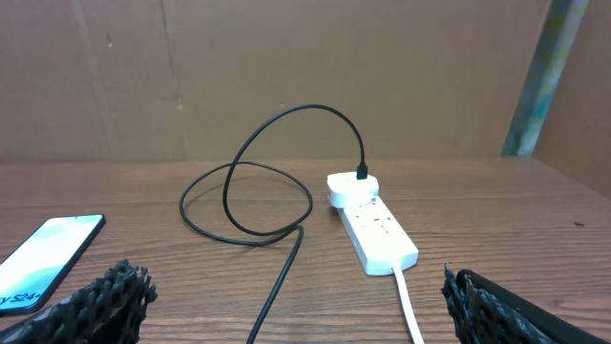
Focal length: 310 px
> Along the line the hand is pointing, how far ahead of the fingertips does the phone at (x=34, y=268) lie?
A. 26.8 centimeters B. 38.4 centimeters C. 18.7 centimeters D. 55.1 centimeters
C. 18.7 centimeters
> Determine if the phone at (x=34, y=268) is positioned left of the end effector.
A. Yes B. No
A. Yes
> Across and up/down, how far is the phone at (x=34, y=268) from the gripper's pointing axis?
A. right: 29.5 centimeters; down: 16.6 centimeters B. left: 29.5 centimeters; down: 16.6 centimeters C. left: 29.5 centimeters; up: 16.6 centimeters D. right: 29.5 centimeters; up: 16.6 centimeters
B. left: 29.5 centimeters; down: 16.6 centimeters
